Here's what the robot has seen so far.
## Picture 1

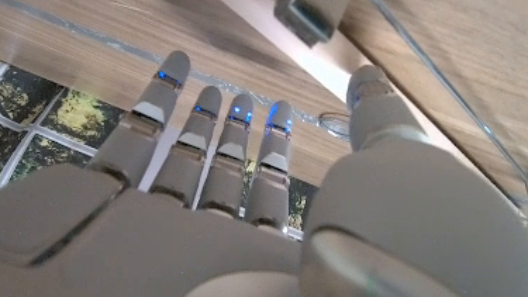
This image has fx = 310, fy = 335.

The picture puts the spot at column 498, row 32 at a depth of 5 in.
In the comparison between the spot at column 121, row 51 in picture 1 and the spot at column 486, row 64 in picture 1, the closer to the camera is the spot at column 486, row 64 in picture 1.
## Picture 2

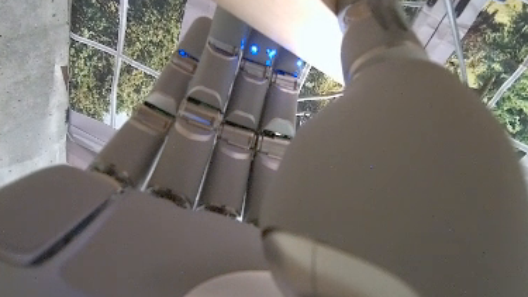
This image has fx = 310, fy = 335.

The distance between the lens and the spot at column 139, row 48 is 25 in.
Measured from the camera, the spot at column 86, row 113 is 28 in away.
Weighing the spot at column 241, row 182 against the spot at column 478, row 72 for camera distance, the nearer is the spot at column 241, row 182.
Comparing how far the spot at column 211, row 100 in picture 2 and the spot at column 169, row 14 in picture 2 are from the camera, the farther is the spot at column 169, row 14 in picture 2.
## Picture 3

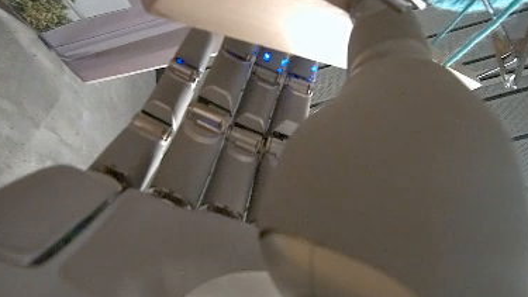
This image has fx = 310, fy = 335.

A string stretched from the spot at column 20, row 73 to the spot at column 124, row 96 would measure 19 in.
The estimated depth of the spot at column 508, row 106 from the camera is 59 in.
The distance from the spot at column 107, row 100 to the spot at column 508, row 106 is 68 in.
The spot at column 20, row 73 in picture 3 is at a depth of 27 in.
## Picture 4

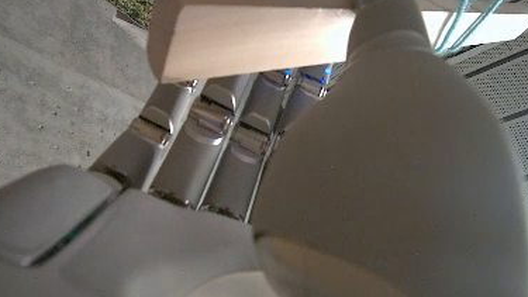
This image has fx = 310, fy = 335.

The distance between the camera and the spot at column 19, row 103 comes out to 20 in.
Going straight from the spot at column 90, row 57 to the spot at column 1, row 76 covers 7 in.
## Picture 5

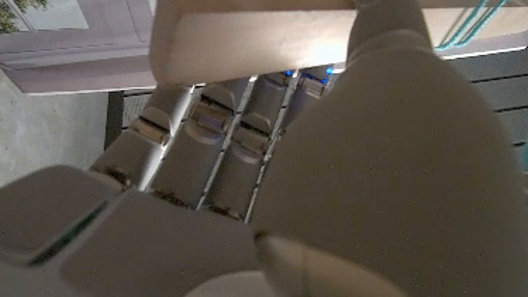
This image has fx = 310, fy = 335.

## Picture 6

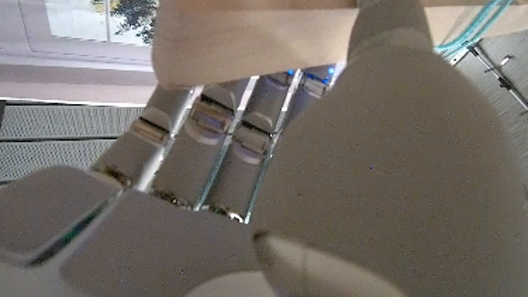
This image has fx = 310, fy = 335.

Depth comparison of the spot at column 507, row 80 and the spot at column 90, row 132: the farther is the spot at column 507, row 80.
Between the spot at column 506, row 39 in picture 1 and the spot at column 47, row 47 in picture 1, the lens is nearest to the spot at column 506, row 39 in picture 1.
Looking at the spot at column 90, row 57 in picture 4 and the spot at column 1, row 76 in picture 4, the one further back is the spot at column 90, row 57 in picture 4.
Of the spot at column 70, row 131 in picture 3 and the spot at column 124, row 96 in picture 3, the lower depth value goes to the spot at column 70, row 131 in picture 3.
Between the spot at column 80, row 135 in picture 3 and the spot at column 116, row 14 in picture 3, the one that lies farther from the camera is the spot at column 80, row 135 in picture 3.
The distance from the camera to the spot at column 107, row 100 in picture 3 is 41 in.
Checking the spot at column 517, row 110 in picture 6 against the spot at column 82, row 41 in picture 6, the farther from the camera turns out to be the spot at column 517, row 110 in picture 6.
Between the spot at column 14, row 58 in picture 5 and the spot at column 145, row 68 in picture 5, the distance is 11 in.
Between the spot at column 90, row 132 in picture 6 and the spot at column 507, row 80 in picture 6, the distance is 102 in.
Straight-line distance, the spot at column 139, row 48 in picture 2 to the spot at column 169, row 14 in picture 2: 4 in.
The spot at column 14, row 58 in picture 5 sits 27 in from the camera.
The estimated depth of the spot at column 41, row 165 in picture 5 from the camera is 36 in.
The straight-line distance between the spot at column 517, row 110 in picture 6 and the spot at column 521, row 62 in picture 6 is 11 in.
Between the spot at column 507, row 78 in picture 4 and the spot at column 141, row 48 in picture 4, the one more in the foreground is the spot at column 141, row 48 in picture 4.
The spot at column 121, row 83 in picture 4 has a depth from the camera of 28 in.
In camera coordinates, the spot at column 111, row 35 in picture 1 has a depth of 9 in.
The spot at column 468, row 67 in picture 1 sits 6 in from the camera.
